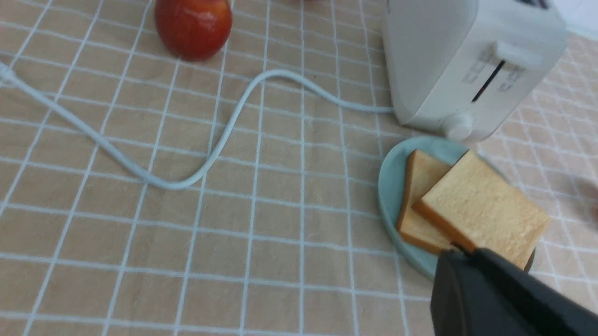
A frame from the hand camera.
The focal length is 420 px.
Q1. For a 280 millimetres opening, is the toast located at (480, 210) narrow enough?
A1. yes

